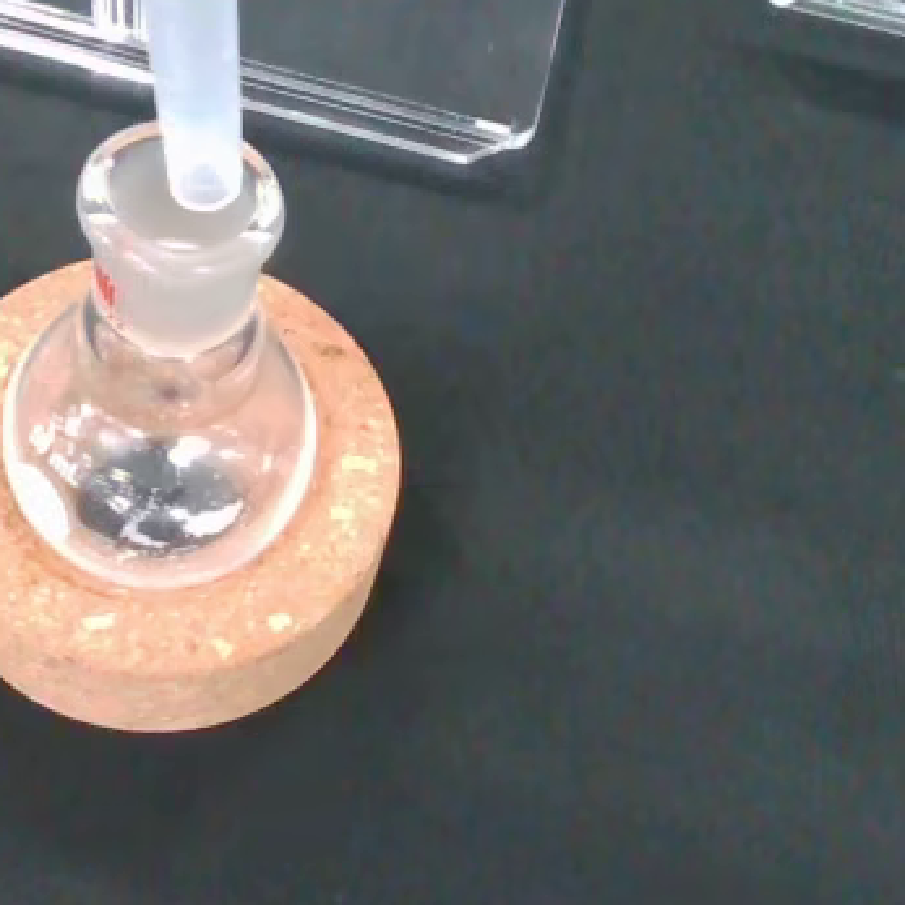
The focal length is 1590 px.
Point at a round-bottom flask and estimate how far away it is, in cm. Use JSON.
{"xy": [160, 429], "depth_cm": 23.3}
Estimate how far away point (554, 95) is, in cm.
34.1
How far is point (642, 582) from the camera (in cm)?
29.0
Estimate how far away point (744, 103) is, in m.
0.347
